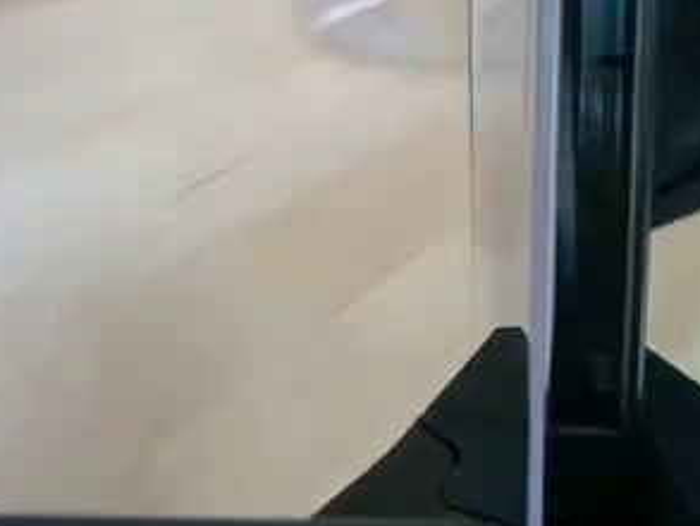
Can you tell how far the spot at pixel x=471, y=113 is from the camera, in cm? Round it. 39cm
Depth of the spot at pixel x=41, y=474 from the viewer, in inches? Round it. 9in
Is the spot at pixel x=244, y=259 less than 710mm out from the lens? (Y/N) Y
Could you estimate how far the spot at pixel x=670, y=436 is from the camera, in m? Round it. 0.07m
